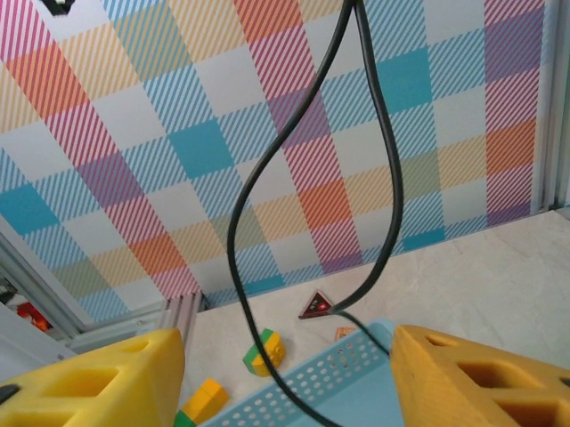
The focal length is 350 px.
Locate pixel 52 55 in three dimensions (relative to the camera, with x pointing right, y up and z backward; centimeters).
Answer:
(-33.8, 23.5, -51.2)

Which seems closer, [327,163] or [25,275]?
[327,163]

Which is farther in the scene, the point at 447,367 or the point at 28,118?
the point at 28,118

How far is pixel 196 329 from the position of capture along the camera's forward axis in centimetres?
66.5

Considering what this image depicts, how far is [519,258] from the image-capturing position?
567mm

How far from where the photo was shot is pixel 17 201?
2.048ft

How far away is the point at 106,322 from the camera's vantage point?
0.768 meters

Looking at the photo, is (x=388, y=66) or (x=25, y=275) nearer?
(x=388, y=66)

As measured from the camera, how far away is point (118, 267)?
0.711 meters

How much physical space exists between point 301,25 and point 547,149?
49.2cm

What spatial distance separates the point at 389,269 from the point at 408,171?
184 mm

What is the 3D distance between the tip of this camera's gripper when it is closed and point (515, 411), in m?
0.051

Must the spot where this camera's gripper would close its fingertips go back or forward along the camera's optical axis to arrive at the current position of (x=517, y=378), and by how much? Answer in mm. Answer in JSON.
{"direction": "back", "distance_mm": 27}

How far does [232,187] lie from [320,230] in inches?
7.61

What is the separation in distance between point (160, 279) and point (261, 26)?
1.710 ft

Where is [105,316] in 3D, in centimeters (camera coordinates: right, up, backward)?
(-39.2, -22.8, -77.8)

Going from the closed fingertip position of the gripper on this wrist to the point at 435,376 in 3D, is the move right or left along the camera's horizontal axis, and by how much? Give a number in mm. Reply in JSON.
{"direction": "right", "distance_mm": 28}

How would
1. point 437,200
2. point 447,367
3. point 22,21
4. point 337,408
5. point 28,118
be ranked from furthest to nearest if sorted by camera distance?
point 437,200
point 28,118
point 22,21
point 337,408
point 447,367

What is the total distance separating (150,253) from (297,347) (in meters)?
0.347

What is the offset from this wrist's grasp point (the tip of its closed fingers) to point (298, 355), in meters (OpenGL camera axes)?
(0.027, -0.185, -0.452)

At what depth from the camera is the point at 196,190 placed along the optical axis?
63.5 centimetres

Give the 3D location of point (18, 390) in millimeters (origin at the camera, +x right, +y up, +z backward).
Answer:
(-48, -32, -64)

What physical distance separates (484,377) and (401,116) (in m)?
0.577

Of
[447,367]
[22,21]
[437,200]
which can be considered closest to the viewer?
[447,367]

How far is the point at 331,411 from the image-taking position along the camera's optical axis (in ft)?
1.490

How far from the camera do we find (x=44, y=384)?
0.213 feet

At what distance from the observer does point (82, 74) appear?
526 mm
